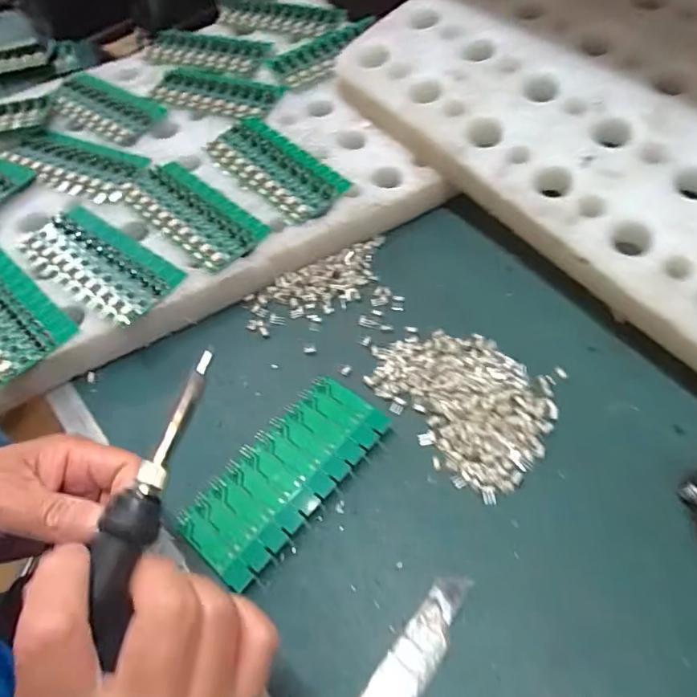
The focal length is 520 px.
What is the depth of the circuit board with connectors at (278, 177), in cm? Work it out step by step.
Edges: (226, 130), (328, 209)
Actual span ~ 11.3 cm
Apparent span = sqrt((328 - 226)**2 + (209 - 130)**2) = 129 px
Depth = focal length * actual span / apparent span = 520 * 11.3 / 129 = 45.6 cm
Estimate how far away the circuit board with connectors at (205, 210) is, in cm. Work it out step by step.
Edges: (132, 174), (244, 256)
Actual span ~ 11.6 cm
Apparent span = sqrt((244 - 132)**2 + (256 - 174)**2) = 139 px
Depth = focal length * actual span / apparent span = 520 * 11.6 / 139 = 43.4 cm
